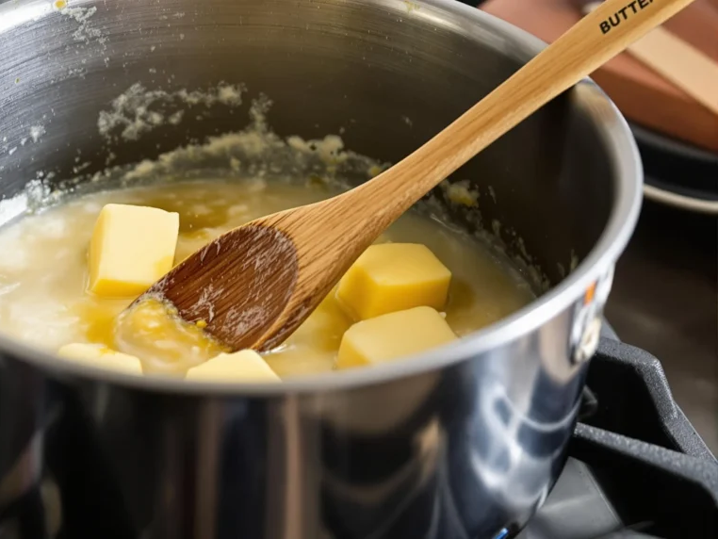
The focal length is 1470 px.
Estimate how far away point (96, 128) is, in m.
0.40
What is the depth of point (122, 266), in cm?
37.3
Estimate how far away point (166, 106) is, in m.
0.40
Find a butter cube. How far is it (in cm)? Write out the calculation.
Pixel: (393, 336)
Opposite edges: (340, 351), (446, 322)
Apparent size = sqrt((446 - 340)**2 + (351 - 322)**2) = 110 px
Real size ~ 2.5 cm
Depth = focal length * real size / apparent size = 1470 * 2.5 / 110 = 33.4 cm
